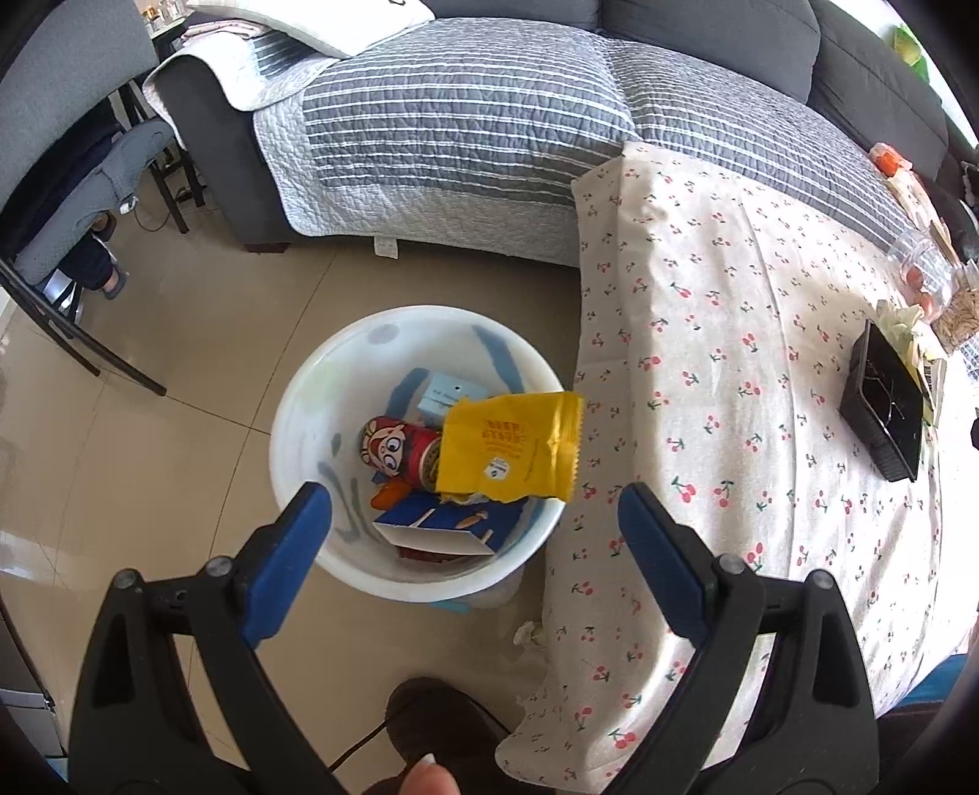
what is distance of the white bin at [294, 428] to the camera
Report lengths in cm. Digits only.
22.5
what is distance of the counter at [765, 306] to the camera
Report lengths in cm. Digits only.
23.3
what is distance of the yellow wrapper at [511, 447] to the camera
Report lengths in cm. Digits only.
21.6
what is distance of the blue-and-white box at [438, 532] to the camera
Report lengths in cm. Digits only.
24.1
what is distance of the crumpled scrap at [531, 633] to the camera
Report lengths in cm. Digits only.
38.4
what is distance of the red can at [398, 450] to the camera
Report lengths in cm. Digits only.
29.0
